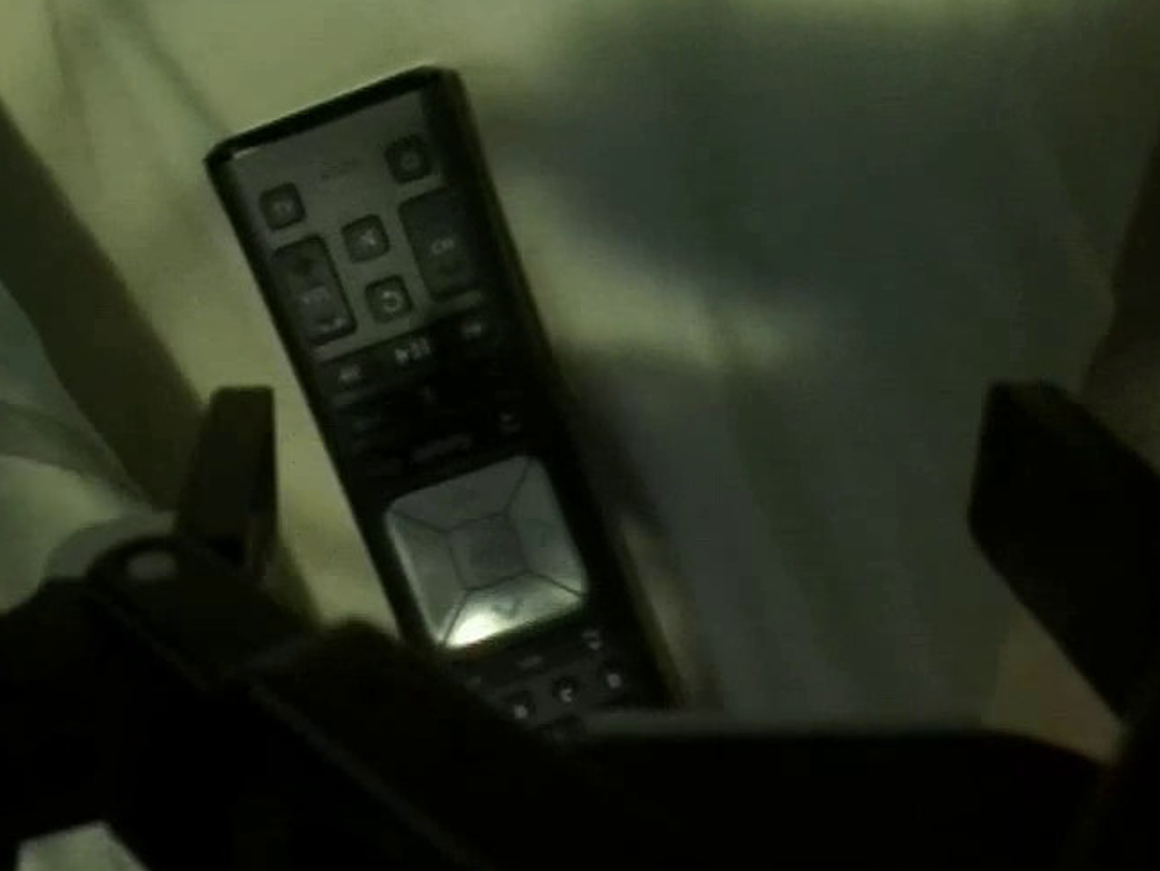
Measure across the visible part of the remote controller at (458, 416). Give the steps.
Actual size: about 4.8 cm
Edge pixels: (332, 462), (561, 380)
Size in pixels = sqrt((561 - 332)^2 + (462 - 380)^2) = 243 px
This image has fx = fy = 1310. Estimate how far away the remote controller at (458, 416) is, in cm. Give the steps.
Depth = focal length * actual size / size in pixels = 1310 * 4.8 / 243 = 25.9 cm
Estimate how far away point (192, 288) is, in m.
0.28
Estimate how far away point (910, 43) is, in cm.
26.8
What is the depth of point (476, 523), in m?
0.26
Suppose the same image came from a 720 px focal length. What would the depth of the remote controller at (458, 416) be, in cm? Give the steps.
Depth = focal length * actual size / size in pixels = 720 * 4.8 / 243 = 14.2 cm
